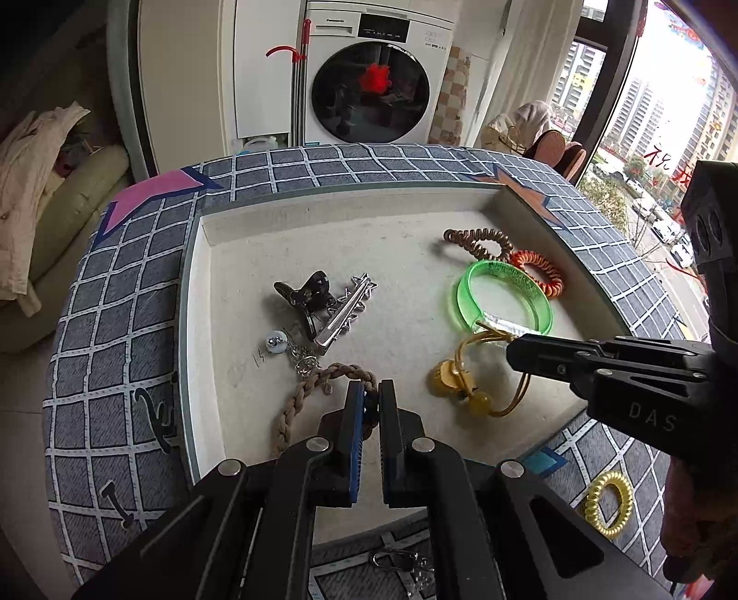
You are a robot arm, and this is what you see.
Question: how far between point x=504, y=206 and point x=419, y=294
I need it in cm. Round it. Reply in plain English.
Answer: The segment joining point x=504, y=206 and point x=419, y=294 has a length of 17 centimetres.

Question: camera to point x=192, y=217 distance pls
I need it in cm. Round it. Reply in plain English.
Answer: Judging by eye, point x=192, y=217 is 22 centimetres from the camera.

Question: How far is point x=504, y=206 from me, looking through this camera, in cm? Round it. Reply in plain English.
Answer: Judging by eye, point x=504, y=206 is 27 centimetres from the camera.

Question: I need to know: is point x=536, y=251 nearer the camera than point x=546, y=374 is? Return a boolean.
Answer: false

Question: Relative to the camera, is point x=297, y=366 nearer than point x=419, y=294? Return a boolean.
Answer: true

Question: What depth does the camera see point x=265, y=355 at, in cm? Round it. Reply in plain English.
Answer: From the viewpoint of this photo, point x=265, y=355 is 15 centimetres away.

